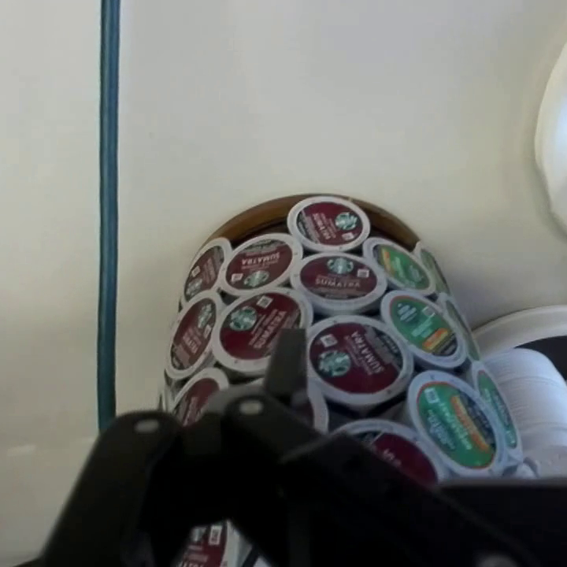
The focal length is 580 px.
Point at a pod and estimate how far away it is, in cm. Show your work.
Position in the image: (327, 221)
Endpoints: (287, 224), (370, 224)
Size in pixels = 370 - 287 = 83 px
Actual size ~ 5.1 cm
Distance from the camera = focal length * actual size / size in pixels = 580 * 5.1 / 83 = 35.6 cm
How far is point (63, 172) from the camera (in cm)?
36.6
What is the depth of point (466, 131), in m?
0.388
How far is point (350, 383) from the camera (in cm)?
23.9
